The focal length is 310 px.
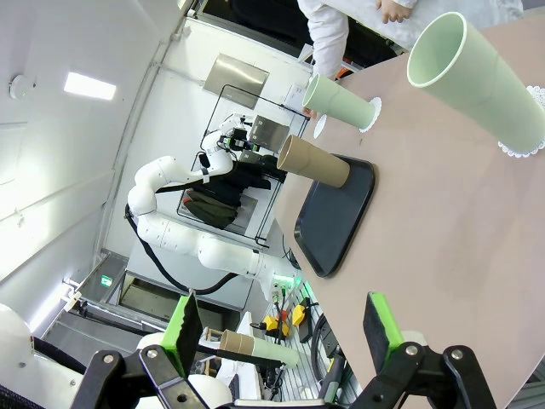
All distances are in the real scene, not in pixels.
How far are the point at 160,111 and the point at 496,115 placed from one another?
182.42 inches

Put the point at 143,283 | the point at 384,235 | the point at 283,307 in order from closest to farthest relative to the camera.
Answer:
the point at 384,235 → the point at 283,307 → the point at 143,283

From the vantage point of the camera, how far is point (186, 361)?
0.352 ft

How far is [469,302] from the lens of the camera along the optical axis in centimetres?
28.2

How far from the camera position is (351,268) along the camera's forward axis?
0.55 m

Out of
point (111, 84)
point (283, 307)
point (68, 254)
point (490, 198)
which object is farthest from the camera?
point (68, 254)

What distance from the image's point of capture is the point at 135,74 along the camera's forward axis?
3.40 meters

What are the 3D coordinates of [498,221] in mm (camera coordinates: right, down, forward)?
(246, 10, 278)

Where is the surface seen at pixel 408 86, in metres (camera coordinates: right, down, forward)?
(0.272, -0.257, 0.555)

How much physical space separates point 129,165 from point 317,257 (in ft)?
14.44

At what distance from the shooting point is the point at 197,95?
4207 mm

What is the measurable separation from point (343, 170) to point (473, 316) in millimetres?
477

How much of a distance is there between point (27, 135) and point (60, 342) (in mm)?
2414

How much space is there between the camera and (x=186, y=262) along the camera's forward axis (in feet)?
14.41

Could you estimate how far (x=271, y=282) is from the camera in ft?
3.74

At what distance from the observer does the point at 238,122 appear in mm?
1158

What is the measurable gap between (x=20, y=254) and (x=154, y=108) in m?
2.94

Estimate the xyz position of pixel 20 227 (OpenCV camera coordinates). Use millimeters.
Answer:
(-2110, 129, 1937)

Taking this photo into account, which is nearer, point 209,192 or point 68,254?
point 68,254

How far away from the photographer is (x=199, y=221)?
14.484 ft

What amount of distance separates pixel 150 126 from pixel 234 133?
366.5 centimetres

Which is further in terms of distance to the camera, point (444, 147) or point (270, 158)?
point (270, 158)

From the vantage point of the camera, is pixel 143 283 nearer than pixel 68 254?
No
